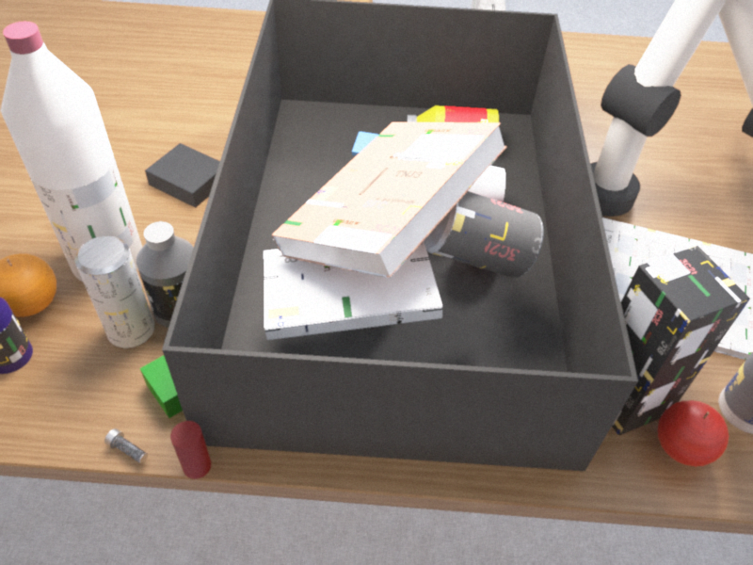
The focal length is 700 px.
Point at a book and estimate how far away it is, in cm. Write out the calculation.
Pixel: (344, 296)
Edges: (264, 295), (432, 274)
Size in pixels = √((432 - 264)² + (295 - 274)²) = 169 px
True size ≈ 17.1 cm
Distance = focal length · true size / size in pixels = 700 · 17.1 / 169 = 70.8 cm
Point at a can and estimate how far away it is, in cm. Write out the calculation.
Pixel: (488, 235)
Edges: (442, 219), (540, 252)
Size in pixels = √((540 - 442)² + (252 - 219)²) = 103 px
True size ≈ 11.2 cm
Distance = focal length · true size / size in pixels = 700 · 11.2 / 103 = 76.1 cm
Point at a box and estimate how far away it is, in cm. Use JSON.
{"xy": [184, 174], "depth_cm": 94.6}
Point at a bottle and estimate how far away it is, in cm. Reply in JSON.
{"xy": [163, 268], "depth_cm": 74.5}
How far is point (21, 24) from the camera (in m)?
0.651
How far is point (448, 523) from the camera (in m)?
1.391
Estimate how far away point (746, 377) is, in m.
0.720
